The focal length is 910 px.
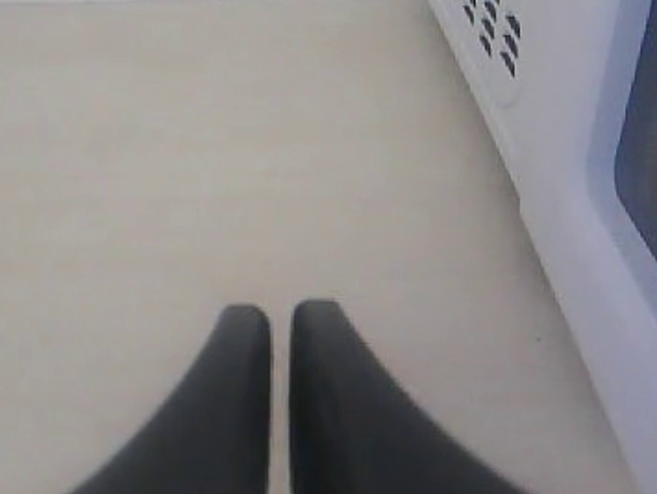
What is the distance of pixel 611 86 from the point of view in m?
0.31

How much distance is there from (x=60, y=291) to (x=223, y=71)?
21.3cm

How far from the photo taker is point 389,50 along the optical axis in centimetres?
58.5

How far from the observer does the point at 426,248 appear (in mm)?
426

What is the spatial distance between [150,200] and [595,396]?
224 mm

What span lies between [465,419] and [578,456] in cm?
4.0

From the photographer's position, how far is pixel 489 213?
44.7 cm

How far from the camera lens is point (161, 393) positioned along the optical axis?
0.35 metres

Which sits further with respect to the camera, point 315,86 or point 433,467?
point 315,86

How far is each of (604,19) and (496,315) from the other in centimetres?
13.9

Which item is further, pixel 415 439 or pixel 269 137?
pixel 269 137

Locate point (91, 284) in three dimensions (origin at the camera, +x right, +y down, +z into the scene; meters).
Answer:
(-0.104, 0.016, 0.399)

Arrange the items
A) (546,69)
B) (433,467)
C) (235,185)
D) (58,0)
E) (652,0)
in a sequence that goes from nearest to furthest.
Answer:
(433,467), (652,0), (546,69), (235,185), (58,0)

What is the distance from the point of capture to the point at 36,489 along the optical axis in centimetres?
31.7

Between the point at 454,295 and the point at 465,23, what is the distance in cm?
16.3

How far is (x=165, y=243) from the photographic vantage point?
42.3 centimetres

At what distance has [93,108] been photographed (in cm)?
51.9

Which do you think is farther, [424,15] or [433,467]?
[424,15]

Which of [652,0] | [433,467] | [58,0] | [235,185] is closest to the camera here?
[433,467]

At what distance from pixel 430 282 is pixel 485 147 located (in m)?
0.12

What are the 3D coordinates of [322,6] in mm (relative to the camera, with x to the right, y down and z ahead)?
(-4, -171, 636)

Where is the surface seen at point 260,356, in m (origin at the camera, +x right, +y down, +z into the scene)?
(-0.008, 0.012, 0.102)

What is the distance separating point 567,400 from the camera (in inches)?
14.06
